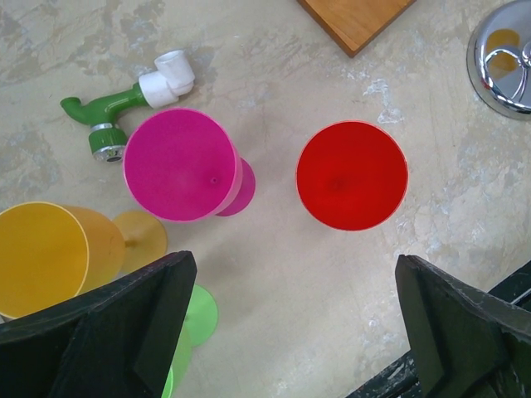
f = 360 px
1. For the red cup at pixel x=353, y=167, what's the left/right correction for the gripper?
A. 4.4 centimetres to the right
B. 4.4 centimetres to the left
A.
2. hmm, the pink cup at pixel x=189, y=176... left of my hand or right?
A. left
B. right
A.
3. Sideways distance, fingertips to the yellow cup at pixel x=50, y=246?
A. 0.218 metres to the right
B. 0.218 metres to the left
B.
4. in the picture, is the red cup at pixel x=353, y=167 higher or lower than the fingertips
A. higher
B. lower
A.
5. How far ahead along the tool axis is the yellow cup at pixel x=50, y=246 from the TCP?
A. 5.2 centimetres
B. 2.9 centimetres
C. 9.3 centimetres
C.
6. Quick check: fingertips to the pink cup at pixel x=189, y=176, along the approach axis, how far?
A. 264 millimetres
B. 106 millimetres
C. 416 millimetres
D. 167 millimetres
D.
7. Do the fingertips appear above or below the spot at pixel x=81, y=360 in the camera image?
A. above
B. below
A.
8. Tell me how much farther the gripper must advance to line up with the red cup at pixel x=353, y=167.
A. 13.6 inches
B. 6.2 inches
B.
